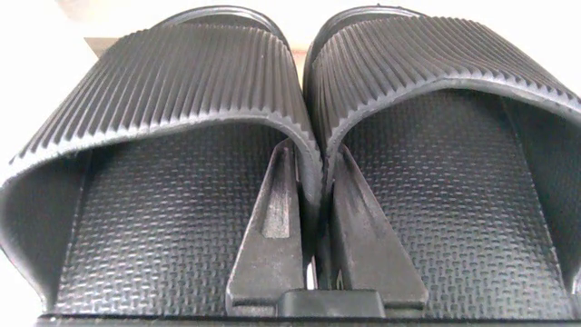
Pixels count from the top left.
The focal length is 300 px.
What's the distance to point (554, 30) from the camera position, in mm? ~419 millimetres
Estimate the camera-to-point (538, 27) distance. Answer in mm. ~415 millimetres
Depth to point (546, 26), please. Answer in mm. ~415 millimetres
